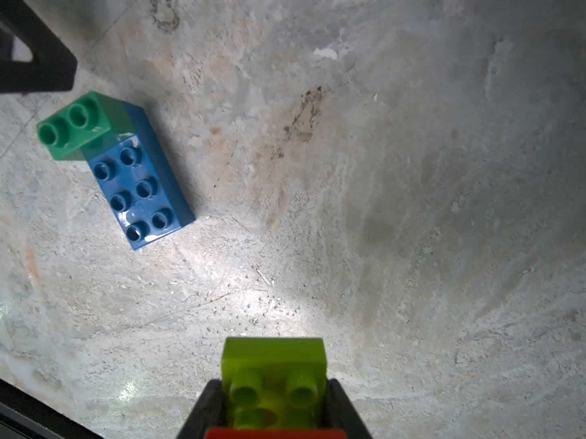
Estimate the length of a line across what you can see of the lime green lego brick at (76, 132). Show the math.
Real size ≈ 3.6 cm
Endpoints: (48, 148), (124, 106)
Apparent size = √((124 − 48)² + (148 − 106)²) = 87 px
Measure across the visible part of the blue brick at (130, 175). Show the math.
Real size ≈ 3.5 cm
Endpoints: (102, 189), (166, 159)
Apparent size = √((166 − 102)² + (189 − 159)²) = 71 px
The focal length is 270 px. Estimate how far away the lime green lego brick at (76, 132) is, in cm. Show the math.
Depth = focal length × real size ÷ apparent size = 270 × 3.6 ÷ 87 = 11.2 cm
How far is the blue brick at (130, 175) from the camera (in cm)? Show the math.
Depth = focal length × real size ÷ apparent size = 270 × 3.5 ÷ 71 = 13.3 cm
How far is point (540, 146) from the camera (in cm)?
13.5
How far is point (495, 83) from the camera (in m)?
0.13
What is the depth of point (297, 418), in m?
0.08
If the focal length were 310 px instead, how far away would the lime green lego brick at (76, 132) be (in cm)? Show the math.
Depth = focal length × real size ÷ apparent size = 310 × 3.6 ÷ 87 = 12.8 cm
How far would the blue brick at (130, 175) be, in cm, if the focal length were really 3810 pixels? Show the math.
Depth = focal length × real size ÷ apparent size = 3810 × 3.5 ÷ 71 = 187.8 cm
